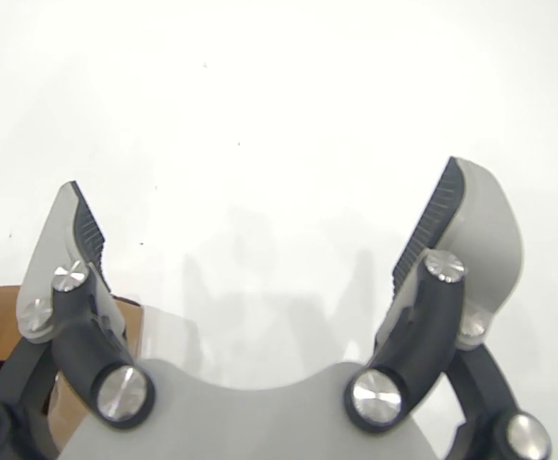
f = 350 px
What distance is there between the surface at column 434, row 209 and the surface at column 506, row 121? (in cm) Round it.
24 centimetres

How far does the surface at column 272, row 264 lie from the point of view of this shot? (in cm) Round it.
25 centimetres

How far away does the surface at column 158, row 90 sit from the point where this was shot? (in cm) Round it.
31 centimetres

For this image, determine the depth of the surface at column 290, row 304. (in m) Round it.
0.24 metres

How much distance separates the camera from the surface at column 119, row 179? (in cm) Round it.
28 centimetres

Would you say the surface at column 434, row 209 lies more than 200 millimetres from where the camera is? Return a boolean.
false

